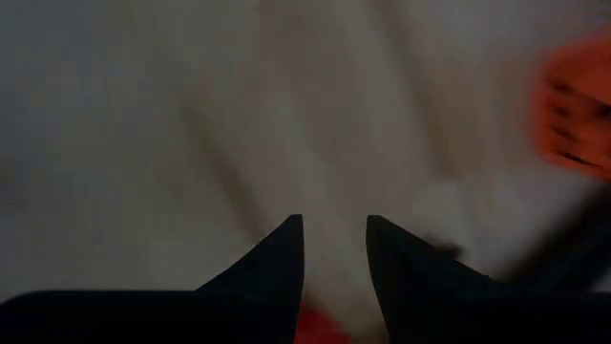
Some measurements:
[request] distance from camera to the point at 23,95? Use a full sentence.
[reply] The distance between the lens and the point at 23,95 is 5.0in.
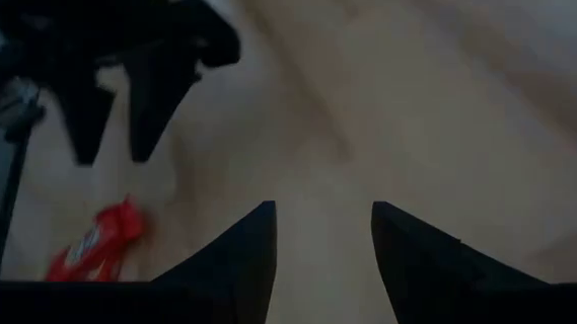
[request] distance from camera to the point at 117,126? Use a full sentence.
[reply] The distance between the lens and the point at 117,126 is 14.7in.
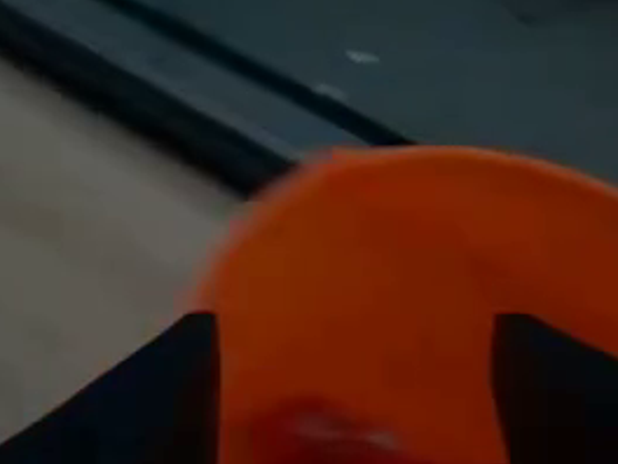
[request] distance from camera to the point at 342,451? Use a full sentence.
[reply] The distance between the lens and the point at 342,451 is 9.3in.
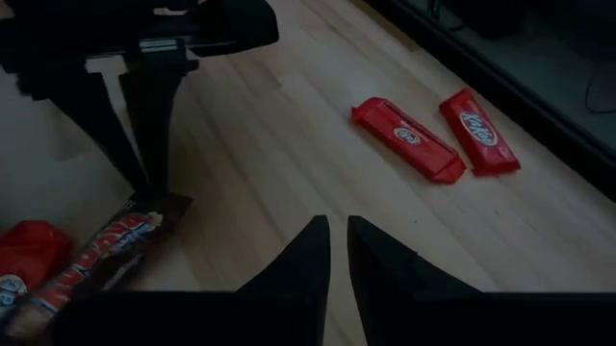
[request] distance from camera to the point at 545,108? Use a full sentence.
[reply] The distance between the lens and the point at 545,108 is 10.0in.
